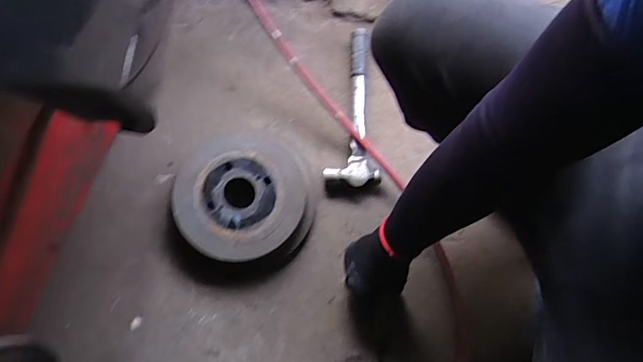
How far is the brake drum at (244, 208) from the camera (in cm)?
70.7
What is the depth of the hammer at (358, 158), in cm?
75.4
